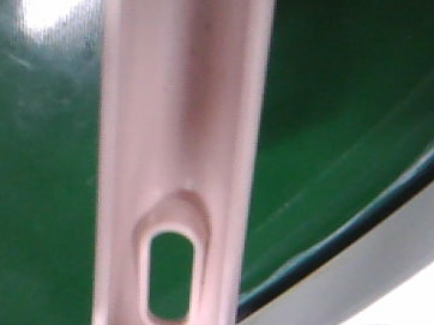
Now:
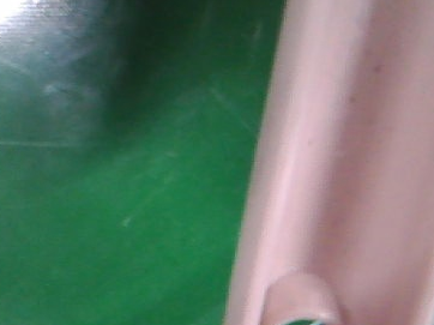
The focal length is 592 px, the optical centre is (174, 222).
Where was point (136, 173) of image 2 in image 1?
[92, 136]
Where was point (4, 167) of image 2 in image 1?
out of view
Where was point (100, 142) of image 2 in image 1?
[59, 108]
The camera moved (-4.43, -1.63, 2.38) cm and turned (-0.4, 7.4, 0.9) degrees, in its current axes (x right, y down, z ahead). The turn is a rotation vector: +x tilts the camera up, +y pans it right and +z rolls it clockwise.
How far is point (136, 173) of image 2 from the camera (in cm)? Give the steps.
Same point in image 1: (92, 136)
Lens distortion: small
With the camera's turn undone = (92, 136) rotated by (0.4, -7.4, -0.9) degrees = (11, 131)
Parallax in x = 11 − 136 = -125 px
Pixels from centre = 11 − 174 = -163 px
Depth = (focal length × move right − pixels from centre × move ahead) ÷ parallax = (592 × (-4.43) − (-163) × 2.38) ÷ (-125) = (-2622.56 − (-387.94)) ÷ (-125) = -2234.62 ÷ (-125) = 17.9 cm
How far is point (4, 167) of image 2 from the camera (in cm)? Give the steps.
Same point in image 1: out of view, so can't triangulate
Depth ≈ 18.0 cm
